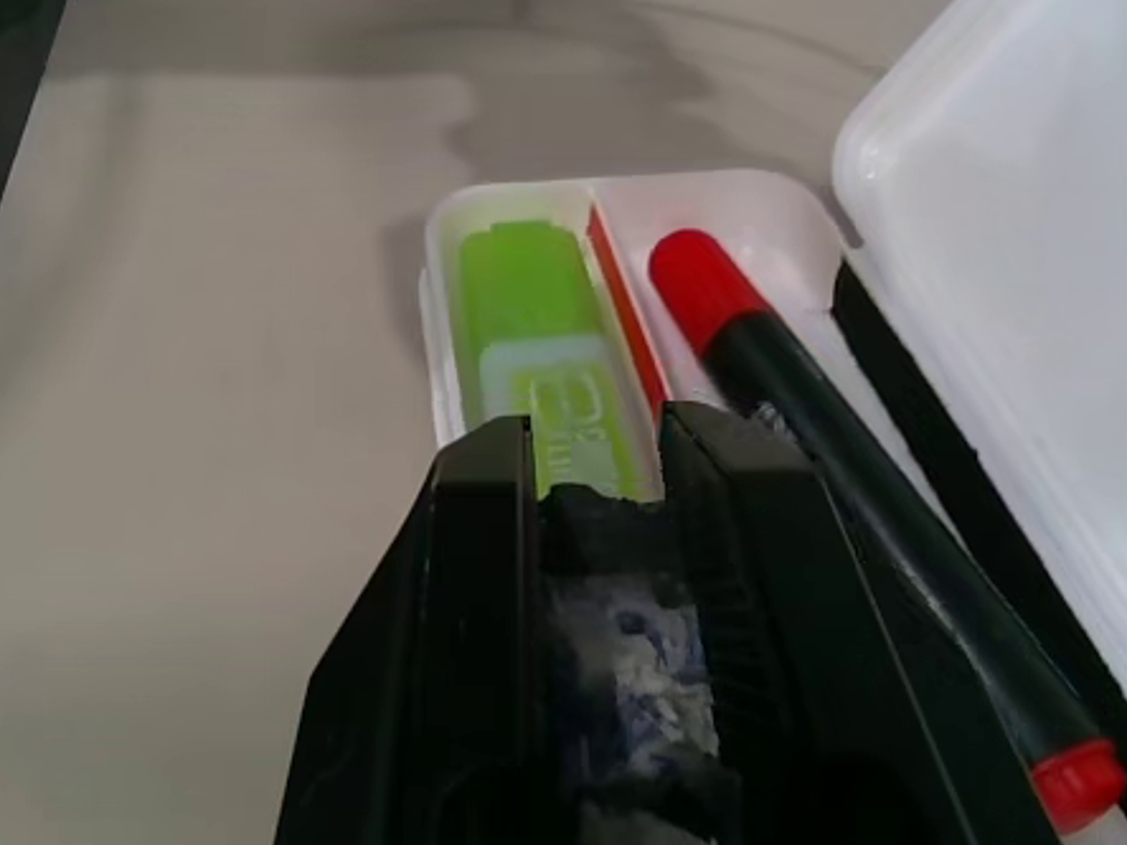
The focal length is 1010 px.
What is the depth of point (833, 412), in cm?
17.5
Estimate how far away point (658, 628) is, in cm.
8.1
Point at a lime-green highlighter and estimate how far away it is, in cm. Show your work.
Position in the image: (534, 346)
Opposite edges: (471, 393), (609, 350)
Span in pixels = √((609 - 471)² + (393 - 350)²) = 145 px
True span ≈ 2.6 cm
Depth = focal length · true span / span in pixels = 1010 · 2.6 / 145 = 18.1 cm
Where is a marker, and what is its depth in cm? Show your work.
Position in the image: (742, 341)
Opposite edges: (667, 239), (1104, 810)
Span in pixels = √((1104 - 667)² + (810 - 239)²) = 719 px
True span ≈ 12.3 cm
Depth = focal length · true span / span in pixels = 1010 · 12.3 / 719 = 17.3 cm
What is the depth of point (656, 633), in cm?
8.0
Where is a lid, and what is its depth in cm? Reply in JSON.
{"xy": [1092, 176], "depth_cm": 17.6}
